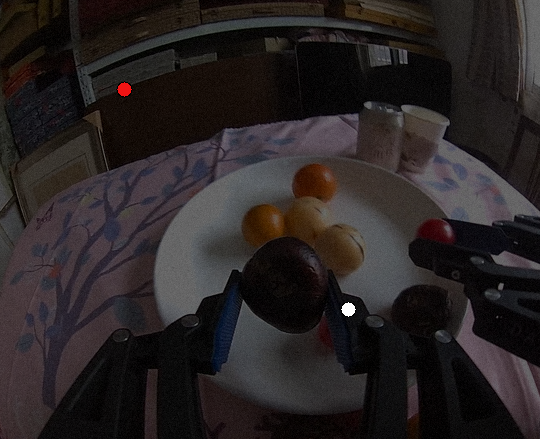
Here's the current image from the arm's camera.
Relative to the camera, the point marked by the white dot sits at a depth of 8.4 cm.
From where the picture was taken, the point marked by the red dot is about 74.2 cm away.
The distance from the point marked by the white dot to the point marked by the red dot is 108.4 cm.
